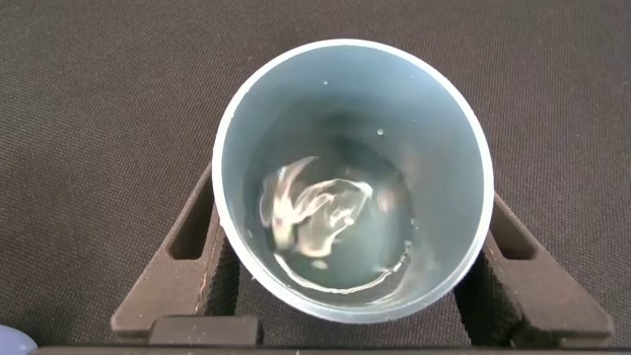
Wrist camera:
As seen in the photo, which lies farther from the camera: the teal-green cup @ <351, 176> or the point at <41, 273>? It's the point at <41, 273>.
